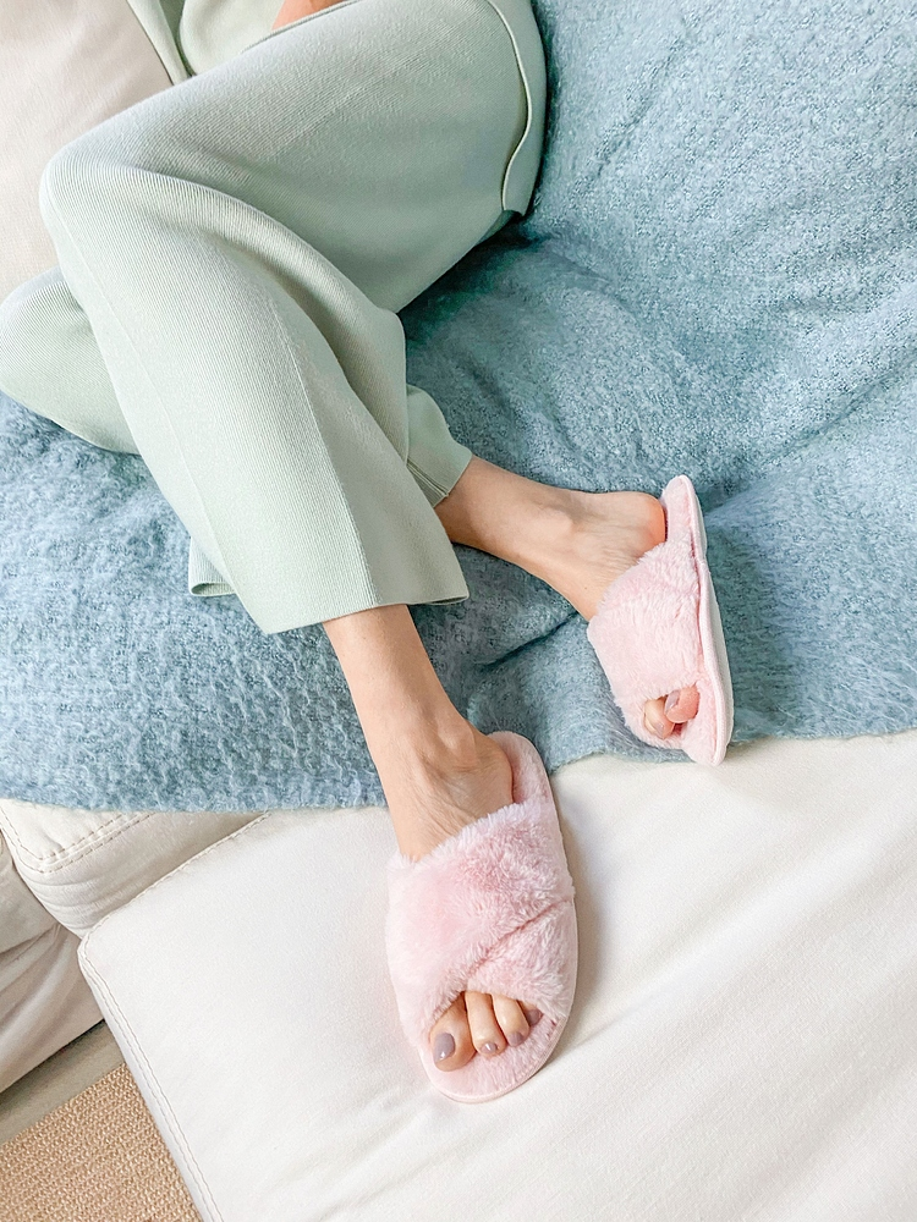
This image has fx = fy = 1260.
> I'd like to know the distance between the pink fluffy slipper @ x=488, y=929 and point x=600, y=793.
0.142 m.
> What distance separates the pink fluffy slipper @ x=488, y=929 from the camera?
0.791 m.
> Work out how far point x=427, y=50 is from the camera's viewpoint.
0.967 m.
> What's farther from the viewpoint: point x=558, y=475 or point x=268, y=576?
Point x=558, y=475.
